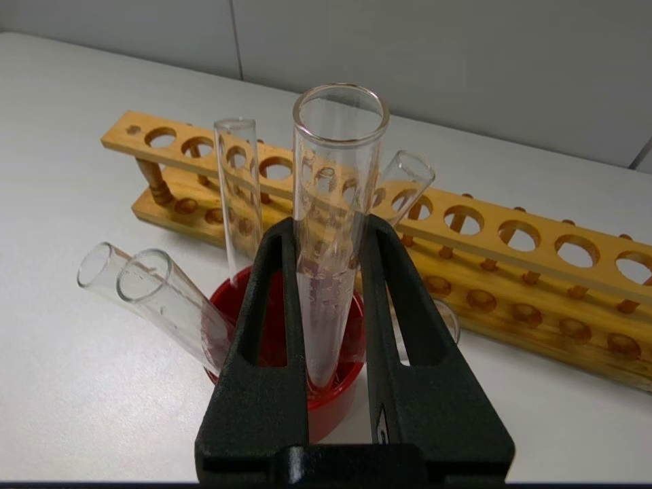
Estimate depth: pixel (x=62, y=348). Report lengths in cm. Leave out the unit.
29.0
How much greater is the camera distance to pixel (x=583, y=264) than to pixel (x=127, y=401) in cm? Leave out the unit.
7.8
From where this photo was taken, how far away is pixel (x=466, y=64) in cm? Leave out the unit.
40.1
I'm trying to tell which is farther from the camera, pixel (x=147, y=123) or pixel (x=19, y=101).
pixel (x=19, y=101)
Can you tell how far pixel (x=542, y=248) is from the camera in cm? Leave out the unit.
24.6
